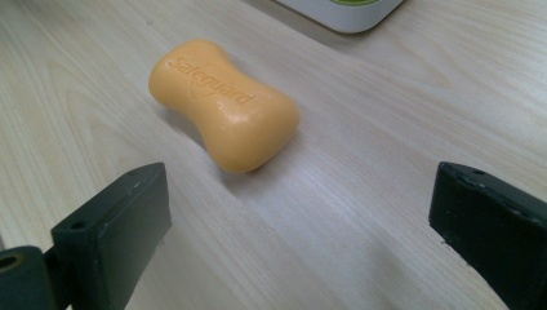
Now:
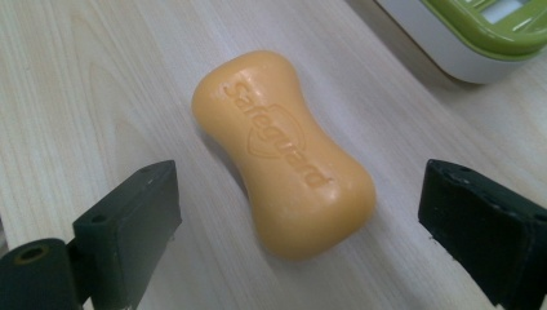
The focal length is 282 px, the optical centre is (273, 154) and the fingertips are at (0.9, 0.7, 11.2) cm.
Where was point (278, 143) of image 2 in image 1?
[213, 85]
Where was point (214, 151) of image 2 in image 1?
[174, 125]
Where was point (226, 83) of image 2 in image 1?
[169, 60]
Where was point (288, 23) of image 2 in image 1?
[217, 31]
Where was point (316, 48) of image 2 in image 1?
[241, 41]
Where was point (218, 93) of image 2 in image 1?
[165, 67]
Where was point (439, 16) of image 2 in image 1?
out of view
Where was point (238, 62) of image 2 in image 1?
[176, 49]
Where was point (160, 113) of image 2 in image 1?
[127, 110]
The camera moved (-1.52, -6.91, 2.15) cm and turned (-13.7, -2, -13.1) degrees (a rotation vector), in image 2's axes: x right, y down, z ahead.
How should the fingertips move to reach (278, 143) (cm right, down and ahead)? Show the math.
In image 1: (213, 85)
Lens distortion: small
Without the rotation = (213, 85) rotated by (13.7, 2, 13.1) degrees = (245, -4)
Disparity in y = -4 - 143 = -147 px
Pixels from centre = -4 - 154 = -158 px
Depth = (focal length * move down - pixels from centre * move ahead) / disparity = (282 * (-6.91) - (-158) * 2.15) / (-147) = (-1948.62 - (-339.7)) / (-147) = -1608.92 / (-147) = 10.9 cm
Right of the camera = (x - centre x) * depth / focal length = (278 - 273) * 10.9 / 282 = 0.2 cm
Down from the camera = (y - centre y) * depth / focal length = (143 - 154) * 10.9 / 282 = -0.4 cm
From the fingertips = (right, down, depth) - fingertips = (0.2, -0.4, 10.9) - (0.9, 0.7, 11.2) = (-0.7, -1.1, -0.3) cm
Would closing now pinch that exact spot? maybe
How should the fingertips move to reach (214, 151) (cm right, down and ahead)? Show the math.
In image 1: (174, 125)
Lens distortion: small
Without the rotation = (174, 125) rotated by (13.7, 2, 13.1) degrees = (196, 33)
Disparity in y = 33 - 151 = -118 px
Pixels from centre = 33 - 154 = -121 px
Depth = (focal length * move down - pixels from centre * move ahead) / disparity = (282 * (-6.91) - (-121) * 2.15) / (-118) = (-1948.62 - (-260.15)) / (-118) = -1688.47 / (-118) = 14.3 cm
Right of the camera = (x - centre x) * depth / focal length = (214 - 273) * 14.3 / 282 = -3.0 cm
Down from the camera = (y - centre y) * depth / focal length = (151 - 154) * 14.3 / 282 = -0.2 cm
From the fingertips = (right, down, depth) - fingertips = (-3.0, -0.2, 14.3) - (0.9, 0.7, 11.2) = (-3.9, -0.9, 3.1) cm
Would closing now pinch that exact spot? no
